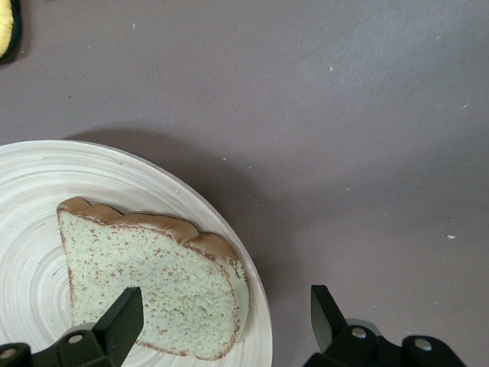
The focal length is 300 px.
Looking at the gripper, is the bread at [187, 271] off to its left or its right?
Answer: It's left for the bread at [187, 271].
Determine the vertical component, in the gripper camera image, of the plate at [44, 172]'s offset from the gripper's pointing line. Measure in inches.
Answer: You need 2.5in up.
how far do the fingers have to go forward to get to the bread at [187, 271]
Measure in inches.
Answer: About 1.1in.
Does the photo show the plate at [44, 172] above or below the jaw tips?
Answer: The plate at [44, 172] appears above the jaw tips in the photo.
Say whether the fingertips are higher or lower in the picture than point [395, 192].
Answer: The fingertips are lower in the picture.
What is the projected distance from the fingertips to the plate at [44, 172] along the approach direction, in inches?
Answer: Approximately 1.9in.
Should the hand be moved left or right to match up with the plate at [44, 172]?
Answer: Hmm, left.
